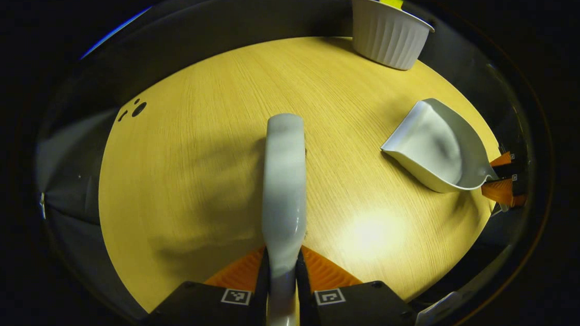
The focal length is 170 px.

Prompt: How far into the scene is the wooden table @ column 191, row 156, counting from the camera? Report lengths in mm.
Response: roughly 195mm

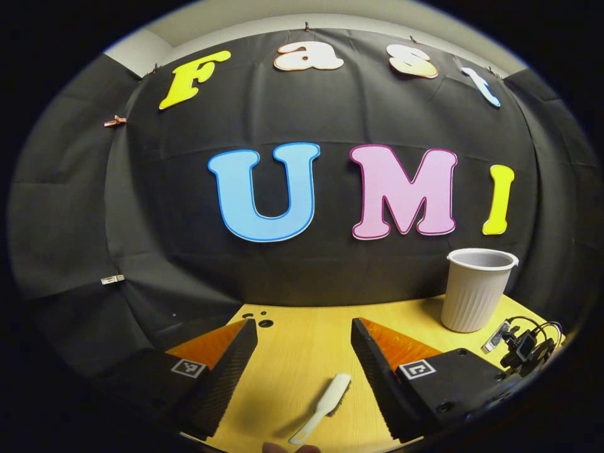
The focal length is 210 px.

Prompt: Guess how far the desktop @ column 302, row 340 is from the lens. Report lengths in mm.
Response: roughly 474mm

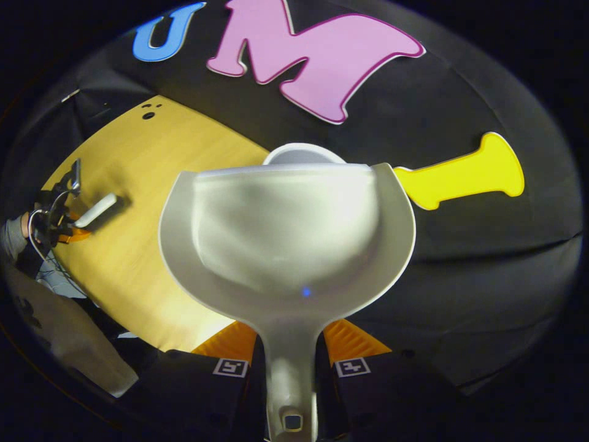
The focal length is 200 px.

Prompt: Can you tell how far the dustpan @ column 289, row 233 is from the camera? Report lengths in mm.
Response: roughly 175mm

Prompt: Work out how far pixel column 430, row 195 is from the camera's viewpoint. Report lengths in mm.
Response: roughly 358mm

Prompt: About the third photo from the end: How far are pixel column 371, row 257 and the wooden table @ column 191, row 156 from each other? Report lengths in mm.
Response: roughly 271mm

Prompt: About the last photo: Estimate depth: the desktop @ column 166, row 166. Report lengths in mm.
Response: roughly 507mm

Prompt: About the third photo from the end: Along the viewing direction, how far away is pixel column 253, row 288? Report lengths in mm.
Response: roughly 60mm

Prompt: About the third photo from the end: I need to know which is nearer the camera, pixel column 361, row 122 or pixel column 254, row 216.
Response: pixel column 254, row 216

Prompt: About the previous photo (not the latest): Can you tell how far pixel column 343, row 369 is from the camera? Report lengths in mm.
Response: roughly 344mm

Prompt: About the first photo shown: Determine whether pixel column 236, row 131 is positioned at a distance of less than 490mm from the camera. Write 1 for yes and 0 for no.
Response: 1

